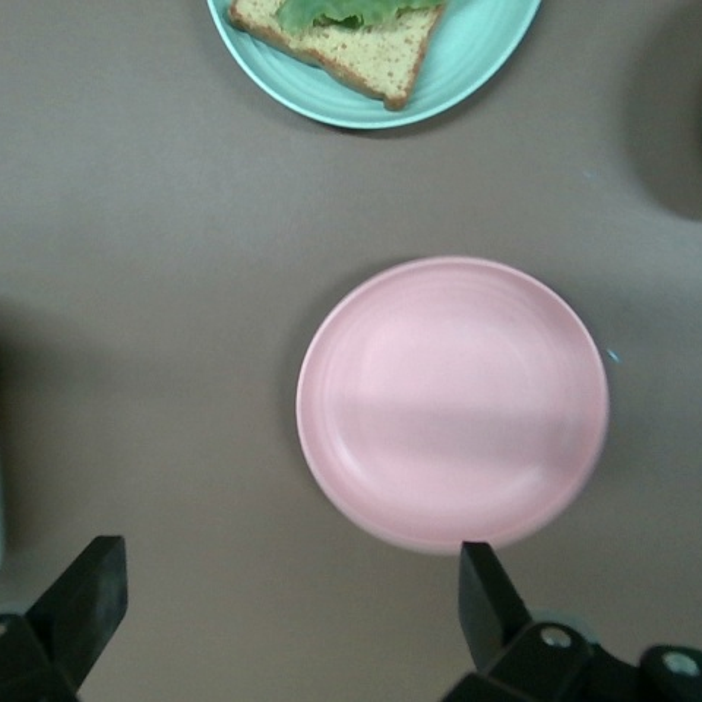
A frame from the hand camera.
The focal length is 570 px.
Is the part of the blue plate at (478, 32) lost if only the right half of the frame is kept?
[A] no
[B] yes
-> A
Suppose the picture is shown in a mirror. Does the blue plate at (478, 32) then appear on the left?
[A] no
[B] yes
-> B
